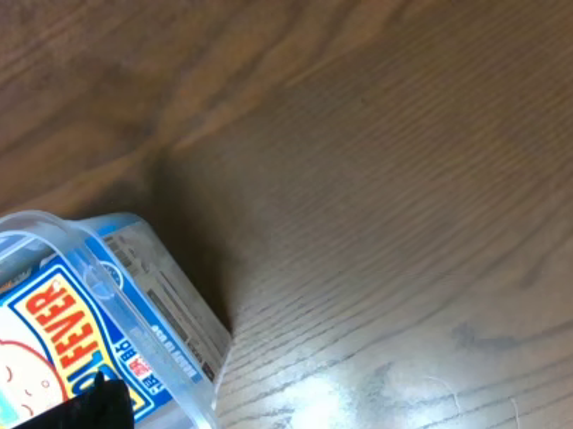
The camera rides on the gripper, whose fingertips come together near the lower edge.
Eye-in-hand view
The distance between the lens and the container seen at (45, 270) is 9 in.
The sideways correction needed to align the end effector with the container is 6 in left.
